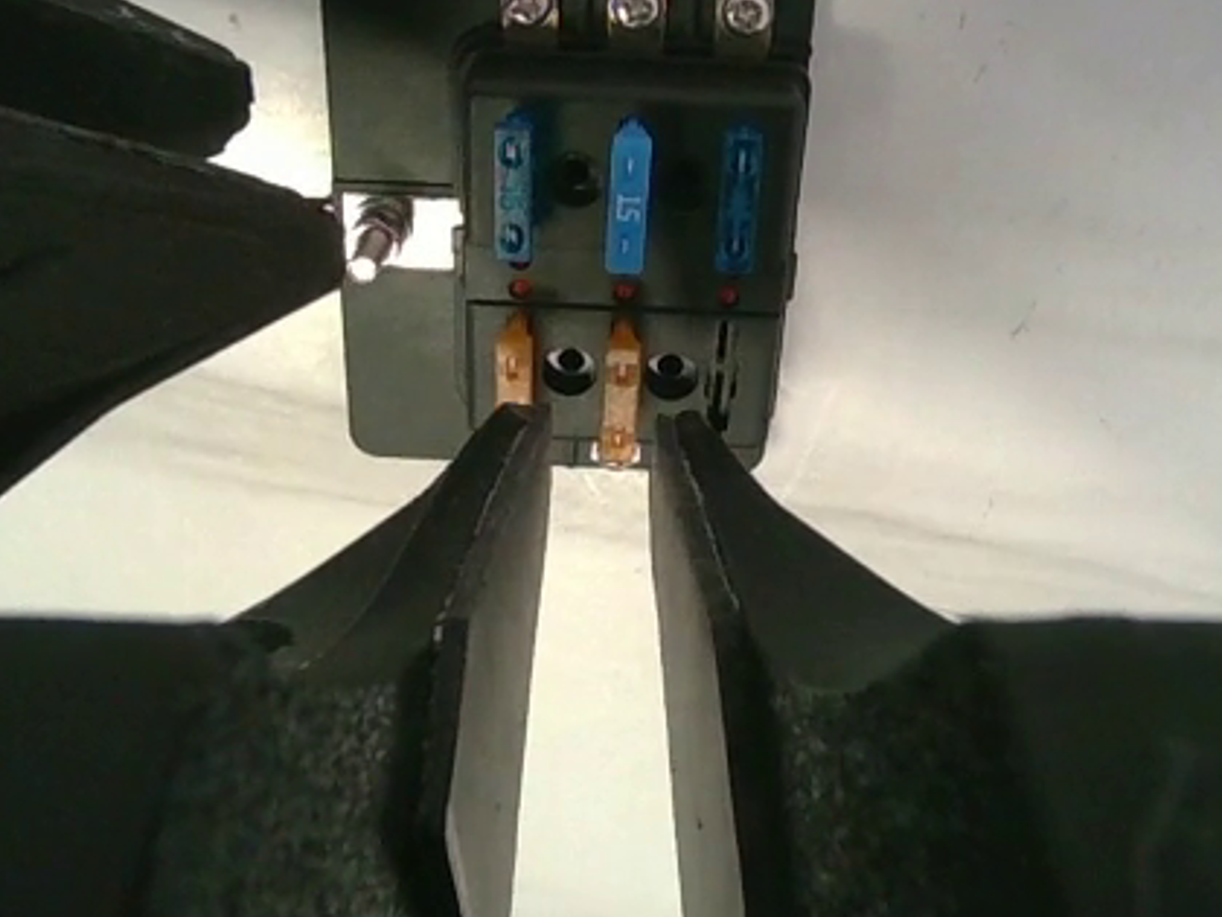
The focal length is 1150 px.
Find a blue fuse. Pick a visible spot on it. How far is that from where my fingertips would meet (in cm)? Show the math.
Where the fingertips would meet: pixel (575, 431), depth ≈ 14.9 cm
Blue fuse: pixel (627, 225), depth ≈ 15.7 cm
Ahead = object depth − fingertip depth = 15.7 − 14.9 = 0.8 cm
Right of the fingertips ≈ 0.7 cm
Down from the fingertips ≈ -2.7 cm
Total distance = √(ahead² + right² + down²) = √(0.8² + 0.7² + (-2.7)²) = 2.9 cm
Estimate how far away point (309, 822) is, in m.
0.049
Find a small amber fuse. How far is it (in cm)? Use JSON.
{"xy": [627, 350], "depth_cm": 16.7}
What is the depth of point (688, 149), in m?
0.155
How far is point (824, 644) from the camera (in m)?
0.073
